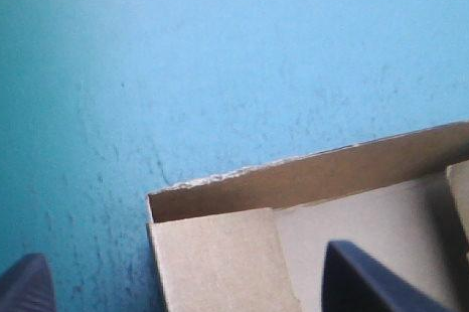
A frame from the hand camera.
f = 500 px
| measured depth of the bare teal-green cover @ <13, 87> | 40.5 cm. |
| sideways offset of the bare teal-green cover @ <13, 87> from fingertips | 13.5 cm to the left. |
